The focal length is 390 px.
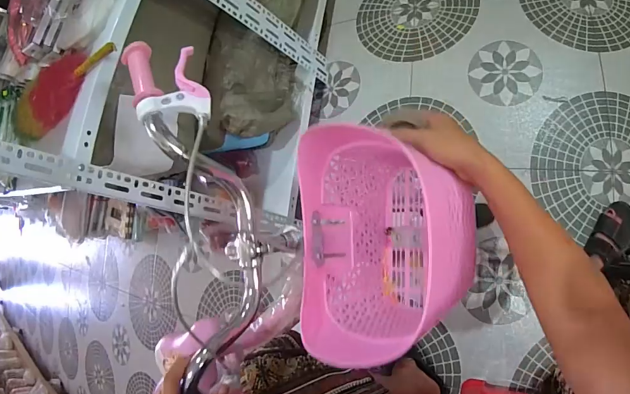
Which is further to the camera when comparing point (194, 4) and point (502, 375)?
point (194, 4)

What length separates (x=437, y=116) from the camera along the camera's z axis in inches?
17.90

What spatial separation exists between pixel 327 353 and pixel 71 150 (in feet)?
1.72

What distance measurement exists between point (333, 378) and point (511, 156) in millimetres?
622

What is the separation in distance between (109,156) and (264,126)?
38.5 centimetres

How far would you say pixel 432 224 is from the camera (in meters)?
0.32

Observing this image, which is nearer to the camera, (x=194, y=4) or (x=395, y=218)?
(x=395, y=218)

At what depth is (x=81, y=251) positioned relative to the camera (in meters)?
1.98

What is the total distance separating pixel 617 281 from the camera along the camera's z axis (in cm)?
30.7

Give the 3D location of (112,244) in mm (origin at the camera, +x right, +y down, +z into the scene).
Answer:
(-1006, 218, 1729)

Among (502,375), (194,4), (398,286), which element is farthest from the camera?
(194,4)

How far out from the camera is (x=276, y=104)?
1011 mm

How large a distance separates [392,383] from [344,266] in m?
0.41

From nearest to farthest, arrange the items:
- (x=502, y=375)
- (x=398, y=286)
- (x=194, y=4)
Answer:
(x=398, y=286), (x=502, y=375), (x=194, y=4)

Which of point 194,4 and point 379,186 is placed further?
point 194,4

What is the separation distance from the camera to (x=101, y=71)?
57.1cm

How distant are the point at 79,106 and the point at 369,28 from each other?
2.806 ft

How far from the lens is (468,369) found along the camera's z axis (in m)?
0.74

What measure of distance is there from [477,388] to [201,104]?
728mm

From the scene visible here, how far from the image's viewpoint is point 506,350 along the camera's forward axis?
71.2 centimetres

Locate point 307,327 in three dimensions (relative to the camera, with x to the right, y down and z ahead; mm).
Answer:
(-9, 154, 441)

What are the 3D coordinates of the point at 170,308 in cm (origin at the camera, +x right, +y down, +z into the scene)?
(-56.1, 41.9, 137.7)

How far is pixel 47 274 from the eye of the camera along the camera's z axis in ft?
7.59
